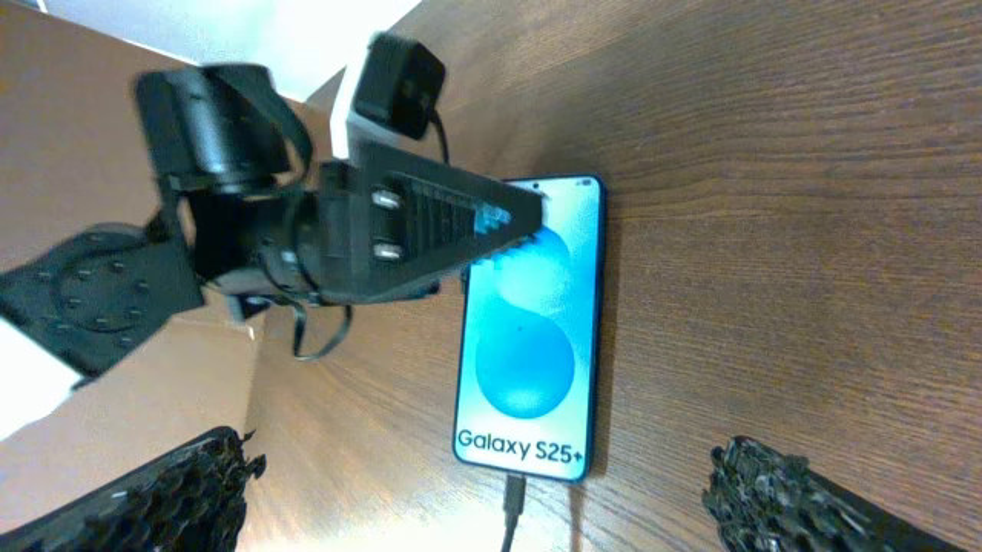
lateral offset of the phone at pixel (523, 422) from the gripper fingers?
right 1.9 cm
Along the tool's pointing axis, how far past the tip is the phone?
approximately 13.8 cm
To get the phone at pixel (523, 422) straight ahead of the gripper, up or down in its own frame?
down
